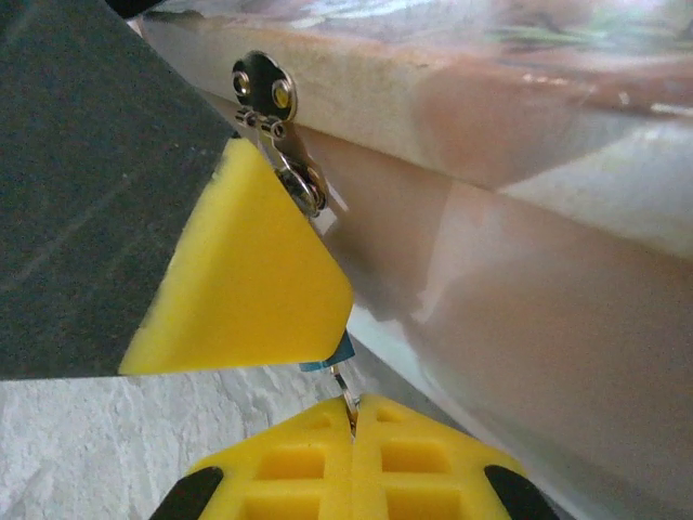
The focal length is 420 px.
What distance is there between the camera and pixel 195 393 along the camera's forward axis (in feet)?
0.672

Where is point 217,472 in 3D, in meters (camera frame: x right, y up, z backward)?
(-0.020, -0.032, -0.063)

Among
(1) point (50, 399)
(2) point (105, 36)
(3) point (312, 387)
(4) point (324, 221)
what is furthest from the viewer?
(1) point (50, 399)

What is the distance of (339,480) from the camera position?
0.061 m

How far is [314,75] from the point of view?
0.069 metres

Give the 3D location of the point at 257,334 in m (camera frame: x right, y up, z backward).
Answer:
(-0.014, -0.011, -0.065)

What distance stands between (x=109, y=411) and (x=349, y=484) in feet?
0.675

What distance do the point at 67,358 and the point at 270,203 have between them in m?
0.032

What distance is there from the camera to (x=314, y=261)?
7.2cm

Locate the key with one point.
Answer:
[345,392]

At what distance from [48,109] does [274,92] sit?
0.130 ft

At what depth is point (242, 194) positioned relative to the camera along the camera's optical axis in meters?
0.056

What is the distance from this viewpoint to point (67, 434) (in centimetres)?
21.9

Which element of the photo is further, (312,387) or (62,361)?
(312,387)

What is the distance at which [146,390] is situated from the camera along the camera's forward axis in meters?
0.217

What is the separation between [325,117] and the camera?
0.072 m

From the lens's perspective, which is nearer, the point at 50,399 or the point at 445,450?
the point at 445,450

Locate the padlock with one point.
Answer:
[338, 358]

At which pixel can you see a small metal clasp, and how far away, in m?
[266,91], 0.078 m

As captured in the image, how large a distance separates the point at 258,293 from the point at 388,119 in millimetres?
32
